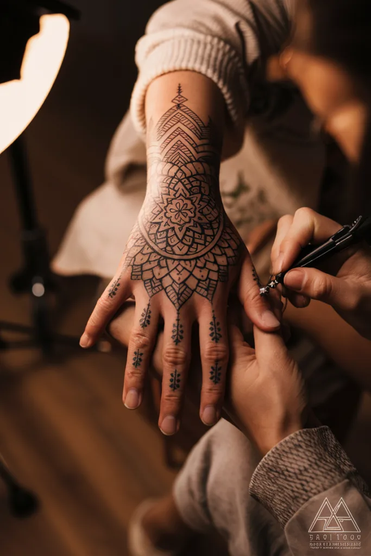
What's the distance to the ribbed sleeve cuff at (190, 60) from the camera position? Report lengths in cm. Looks like 56.9 cm.
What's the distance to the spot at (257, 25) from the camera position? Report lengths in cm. Looks like 61.2 cm.
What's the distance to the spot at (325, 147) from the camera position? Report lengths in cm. Looks like 59.9 cm.
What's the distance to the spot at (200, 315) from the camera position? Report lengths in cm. Looks like 47.8 cm.
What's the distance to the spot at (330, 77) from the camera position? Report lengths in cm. Looks like 56.2 cm.
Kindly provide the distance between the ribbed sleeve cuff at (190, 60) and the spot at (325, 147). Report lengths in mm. Somewhere around 151 mm.
